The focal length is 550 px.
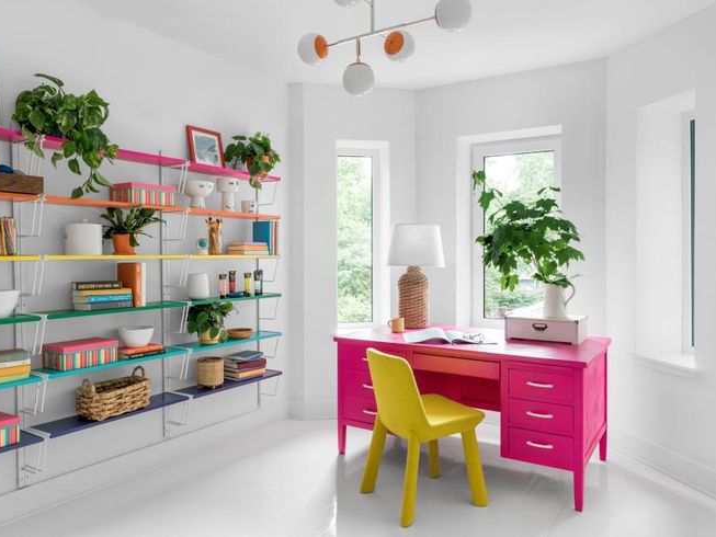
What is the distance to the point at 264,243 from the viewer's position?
11.5 ft

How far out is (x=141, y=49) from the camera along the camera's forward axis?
3.02 metres

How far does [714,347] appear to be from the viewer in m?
2.72

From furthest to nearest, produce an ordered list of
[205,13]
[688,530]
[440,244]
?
[440,244], [205,13], [688,530]

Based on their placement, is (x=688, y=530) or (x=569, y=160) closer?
(x=688, y=530)

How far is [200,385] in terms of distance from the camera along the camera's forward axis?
10.7 ft

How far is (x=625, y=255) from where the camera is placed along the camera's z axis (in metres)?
3.31

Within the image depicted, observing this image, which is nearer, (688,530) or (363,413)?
(688,530)

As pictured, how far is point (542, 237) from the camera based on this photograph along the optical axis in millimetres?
2930

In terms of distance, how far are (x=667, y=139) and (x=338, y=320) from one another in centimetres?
250

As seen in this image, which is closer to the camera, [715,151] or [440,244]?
[715,151]

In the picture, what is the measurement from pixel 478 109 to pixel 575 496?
102 inches

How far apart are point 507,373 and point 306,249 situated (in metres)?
1.78

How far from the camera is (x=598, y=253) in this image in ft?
11.5

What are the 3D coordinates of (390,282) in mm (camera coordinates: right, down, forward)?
(251, 105, 4166)

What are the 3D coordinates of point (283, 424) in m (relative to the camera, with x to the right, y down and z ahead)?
(-0.52, 1.10, 3.83)

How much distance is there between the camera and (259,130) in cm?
375

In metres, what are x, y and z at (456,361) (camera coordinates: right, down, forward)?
(0.52, 0.49, 2.86)

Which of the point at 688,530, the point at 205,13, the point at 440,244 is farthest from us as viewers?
the point at 440,244

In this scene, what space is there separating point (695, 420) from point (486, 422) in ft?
4.51

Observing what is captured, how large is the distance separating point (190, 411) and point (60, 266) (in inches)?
46.6

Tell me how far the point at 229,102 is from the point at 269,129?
366 mm

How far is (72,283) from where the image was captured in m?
2.67
